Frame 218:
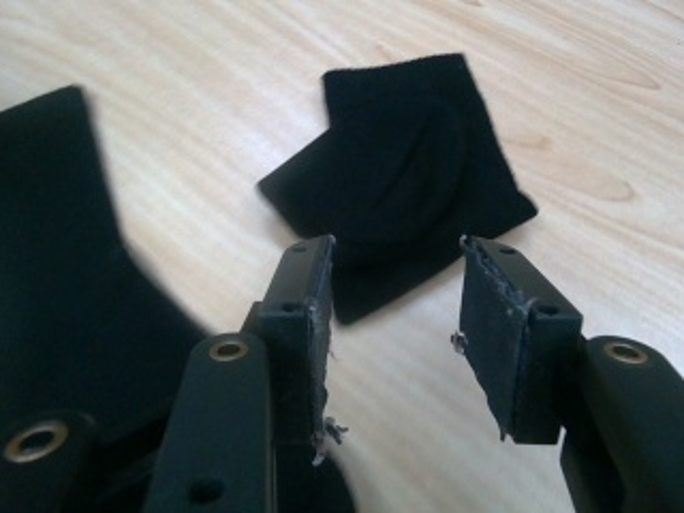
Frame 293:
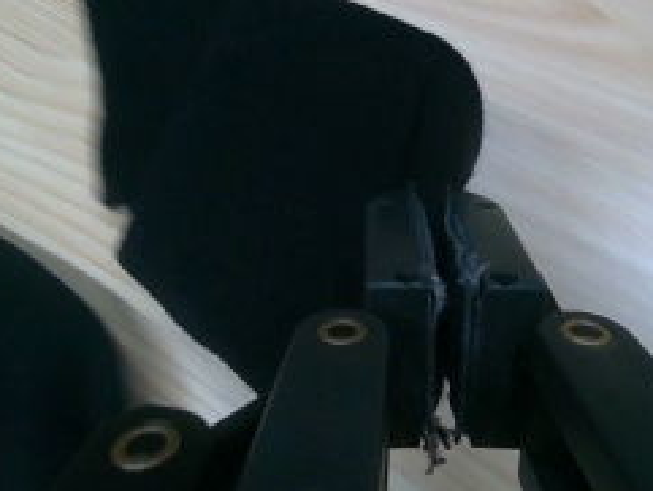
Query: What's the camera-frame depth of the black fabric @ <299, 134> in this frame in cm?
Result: 17.9 cm or so.
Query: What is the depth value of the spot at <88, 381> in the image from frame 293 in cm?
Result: Roughly 17.8 cm from the viewpoint.
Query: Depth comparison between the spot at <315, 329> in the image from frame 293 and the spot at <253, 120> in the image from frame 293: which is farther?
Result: The spot at <253, 120> in the image from frame 293 is further.
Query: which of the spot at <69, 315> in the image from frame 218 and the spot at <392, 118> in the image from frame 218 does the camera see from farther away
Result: Farther: the spot at <392, 118> in the image from frame 218
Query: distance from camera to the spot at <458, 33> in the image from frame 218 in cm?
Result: The spot at <458, 33> in the image from frame 218 sits about 24.1 cm away.
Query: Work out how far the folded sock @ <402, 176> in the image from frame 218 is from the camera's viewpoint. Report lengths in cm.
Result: About 20.4 cm.
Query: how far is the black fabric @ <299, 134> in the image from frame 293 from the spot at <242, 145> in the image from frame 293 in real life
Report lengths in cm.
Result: Straight line: 1.9 cm.
